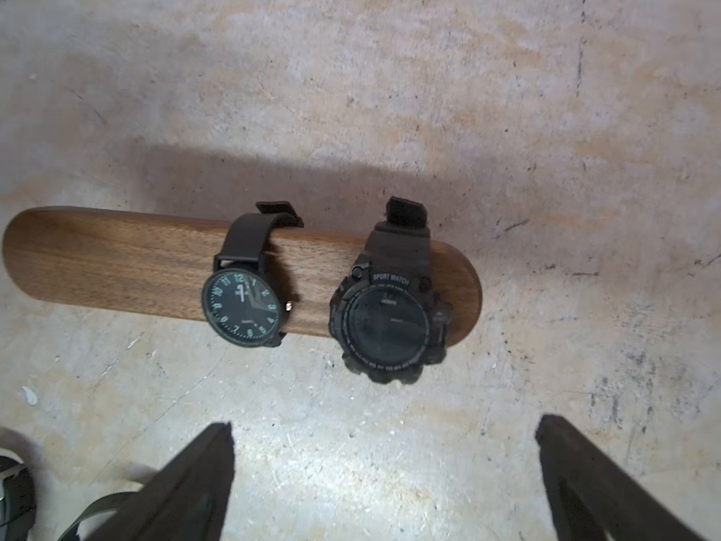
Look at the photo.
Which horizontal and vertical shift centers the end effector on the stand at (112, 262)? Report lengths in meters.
Left by 0.143 m / up by 0.000 m

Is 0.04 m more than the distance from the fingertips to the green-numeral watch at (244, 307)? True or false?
False

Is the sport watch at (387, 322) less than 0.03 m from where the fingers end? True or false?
False

